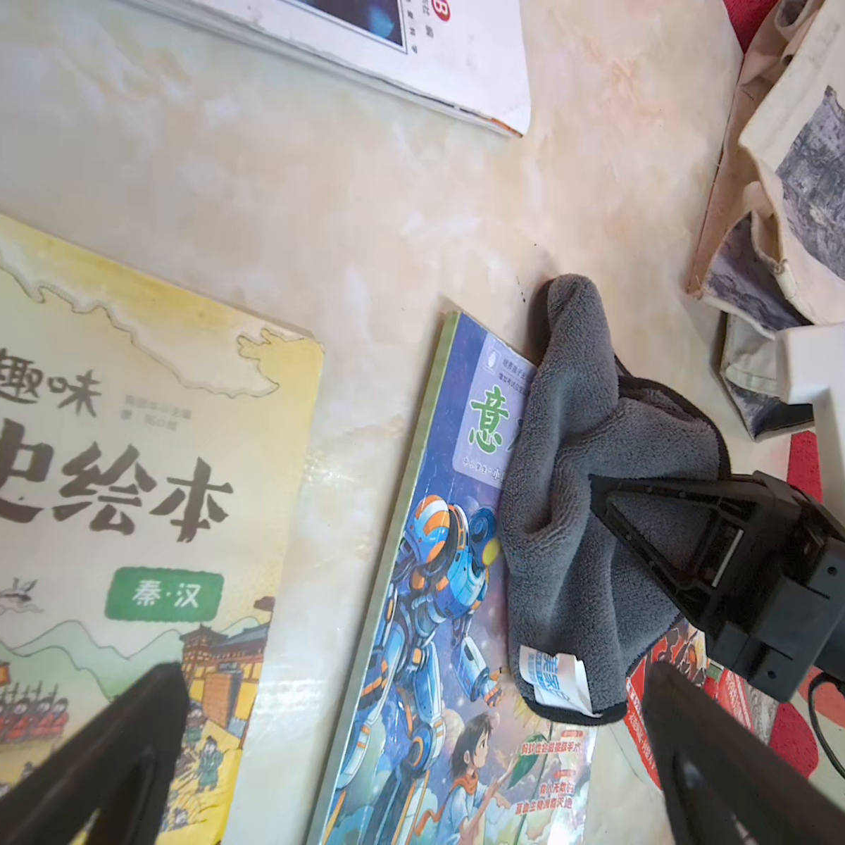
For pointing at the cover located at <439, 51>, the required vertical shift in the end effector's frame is up.
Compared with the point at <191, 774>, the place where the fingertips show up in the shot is higher.
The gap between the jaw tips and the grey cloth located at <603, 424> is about 18.0 cm.
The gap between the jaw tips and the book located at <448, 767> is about 17.6 cm.
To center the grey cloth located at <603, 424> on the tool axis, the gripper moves 9.6 cm right and 2.5 cm down.
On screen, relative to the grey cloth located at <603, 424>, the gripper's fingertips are lower.
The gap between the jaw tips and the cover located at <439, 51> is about 22.6 cm.
